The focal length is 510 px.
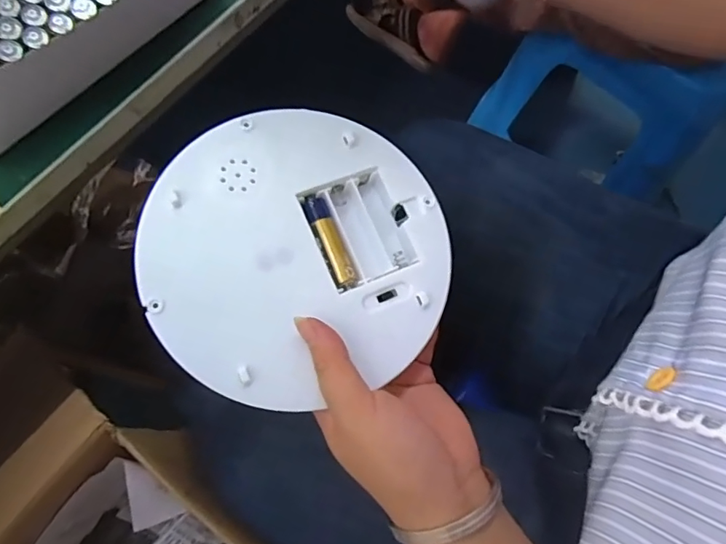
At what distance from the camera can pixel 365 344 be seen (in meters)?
0.248

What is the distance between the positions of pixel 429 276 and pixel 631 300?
9.20 inches

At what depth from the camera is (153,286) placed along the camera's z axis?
23.8cm

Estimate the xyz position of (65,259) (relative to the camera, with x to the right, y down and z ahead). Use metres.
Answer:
(-0.389, -0.017, 0.661)

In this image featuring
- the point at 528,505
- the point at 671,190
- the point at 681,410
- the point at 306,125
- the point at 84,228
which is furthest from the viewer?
the point at 671,190

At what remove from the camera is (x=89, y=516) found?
46.1cm

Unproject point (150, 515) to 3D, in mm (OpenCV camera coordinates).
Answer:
(-160, 183, 380)

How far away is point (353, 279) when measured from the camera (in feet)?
0.845

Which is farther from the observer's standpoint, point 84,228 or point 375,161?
point 84,228

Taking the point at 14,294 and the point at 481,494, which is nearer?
the point at 481,494

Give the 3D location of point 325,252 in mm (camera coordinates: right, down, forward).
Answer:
(-19, -10, 260)

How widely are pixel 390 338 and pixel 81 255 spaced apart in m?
0.581

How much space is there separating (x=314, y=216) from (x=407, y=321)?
73mm

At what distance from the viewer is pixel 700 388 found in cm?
18.3

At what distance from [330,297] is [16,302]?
1.771 ft

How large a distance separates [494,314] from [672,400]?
26.6 cm

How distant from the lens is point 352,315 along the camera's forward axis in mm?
251

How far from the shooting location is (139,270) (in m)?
0.239

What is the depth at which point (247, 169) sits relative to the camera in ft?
0.847

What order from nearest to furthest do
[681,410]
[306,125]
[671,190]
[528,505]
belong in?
[681,410], [306,125], [528,505], [671,190]

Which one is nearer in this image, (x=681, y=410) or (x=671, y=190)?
(x=681, y=410)

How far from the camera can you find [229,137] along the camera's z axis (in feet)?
0.854

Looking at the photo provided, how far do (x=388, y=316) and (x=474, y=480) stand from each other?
0.290ft
